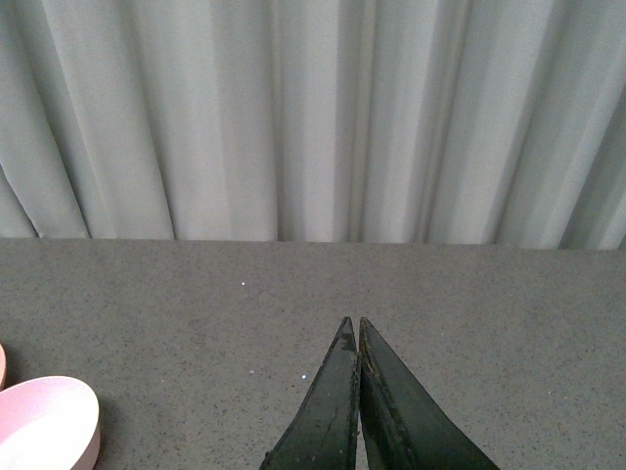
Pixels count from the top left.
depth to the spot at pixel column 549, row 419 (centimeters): 39
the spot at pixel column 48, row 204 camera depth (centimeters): 61
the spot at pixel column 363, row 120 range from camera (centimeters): 59
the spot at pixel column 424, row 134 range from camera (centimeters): 58
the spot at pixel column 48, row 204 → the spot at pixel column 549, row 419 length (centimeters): 73
